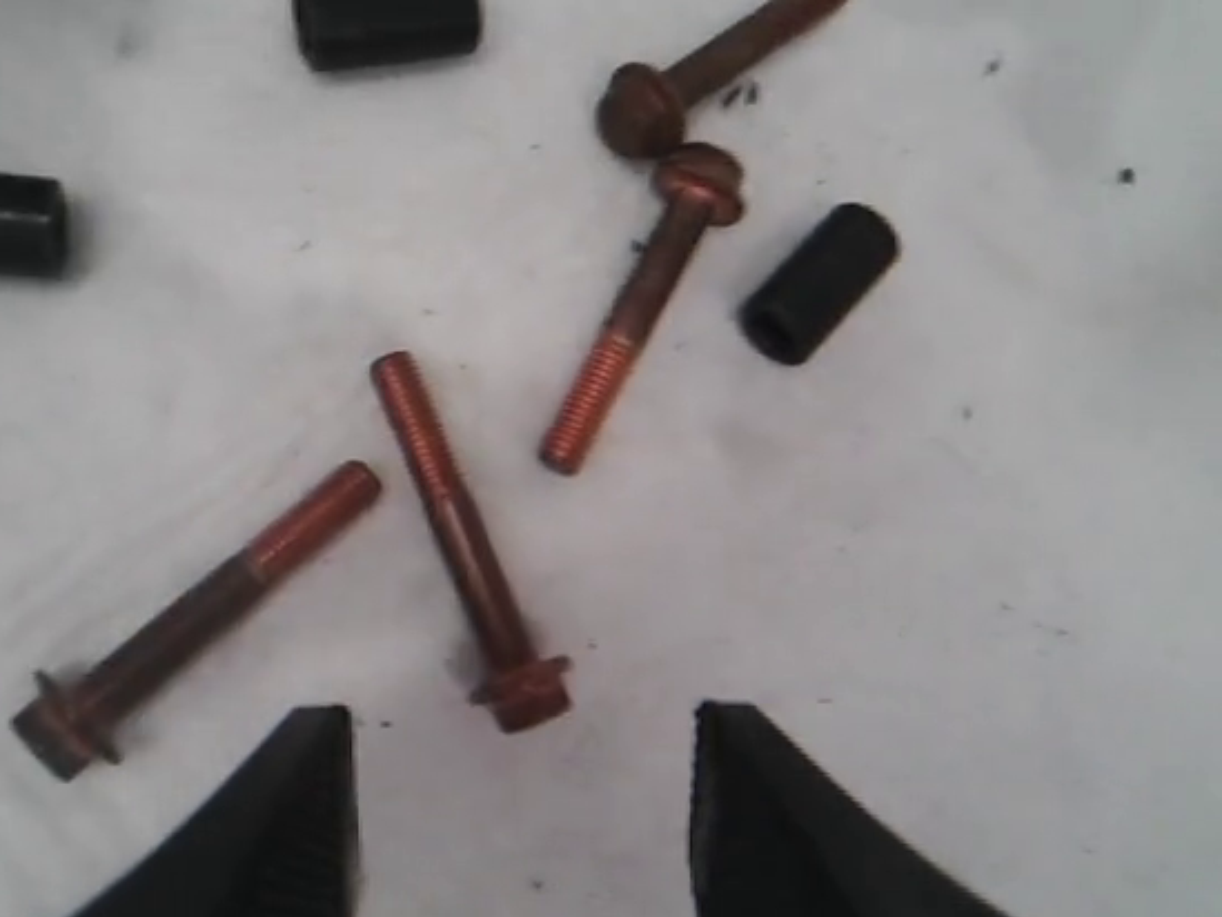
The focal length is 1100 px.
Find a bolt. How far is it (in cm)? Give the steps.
Position in the image: (461, 535)
Endpoints: (383, 410), (544, 722)
Span in pixels = √((544 - 383)² + (722 - 410)²) = 351 px
Real span ≈ 6.7 cm
Distance from the camera = focal length × real span / span in pixels = 1100 × 6.7 / 351 = 21.0 cm
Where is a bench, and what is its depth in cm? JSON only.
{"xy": [956, 557], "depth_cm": 24.7}
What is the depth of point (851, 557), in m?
0.239
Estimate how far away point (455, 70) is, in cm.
22.4
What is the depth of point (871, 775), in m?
0.236
